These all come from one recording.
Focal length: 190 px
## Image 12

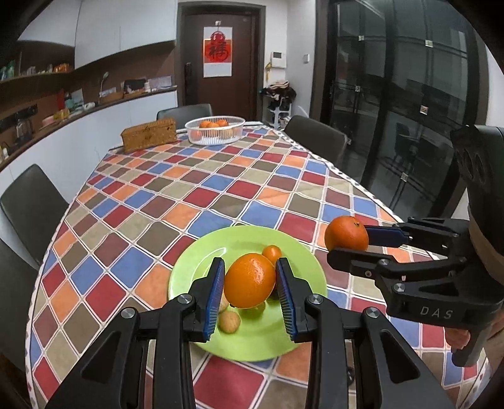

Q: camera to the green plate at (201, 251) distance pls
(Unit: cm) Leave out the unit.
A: 29.2
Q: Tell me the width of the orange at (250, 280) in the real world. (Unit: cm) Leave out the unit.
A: 3.0
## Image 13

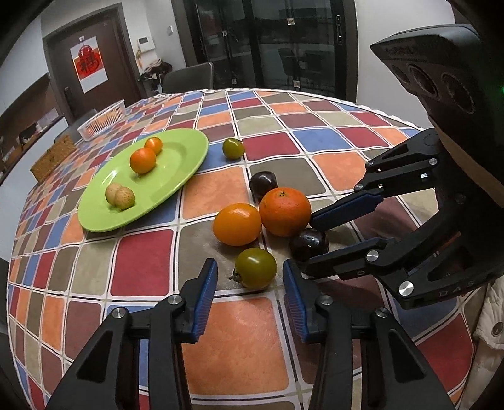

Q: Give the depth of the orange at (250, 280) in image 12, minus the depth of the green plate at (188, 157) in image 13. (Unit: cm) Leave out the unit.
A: -12.3
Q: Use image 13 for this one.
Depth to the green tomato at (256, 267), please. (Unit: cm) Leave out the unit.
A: 11.5
